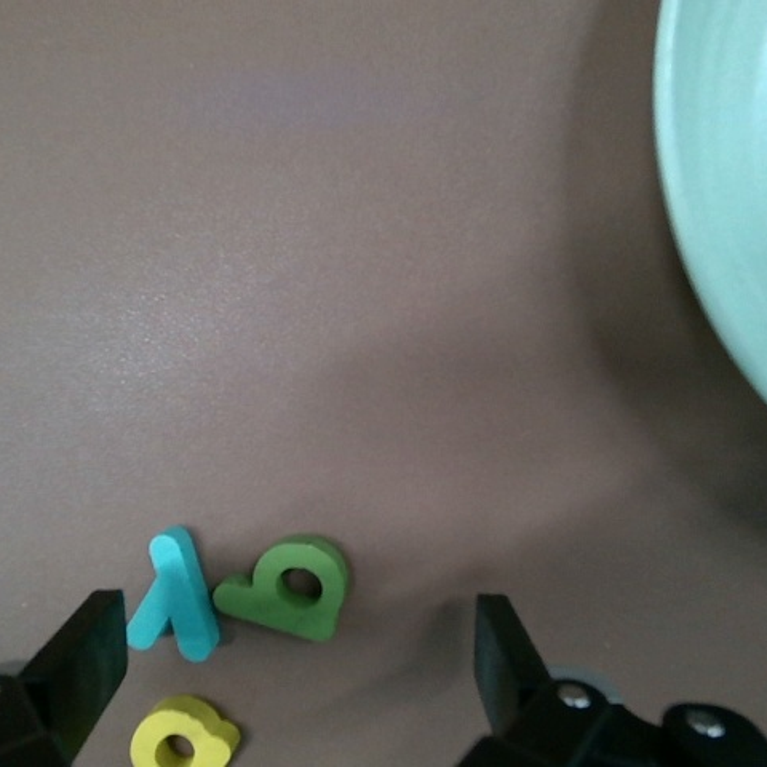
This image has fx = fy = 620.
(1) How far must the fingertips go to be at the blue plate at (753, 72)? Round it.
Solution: 17 centimeters.
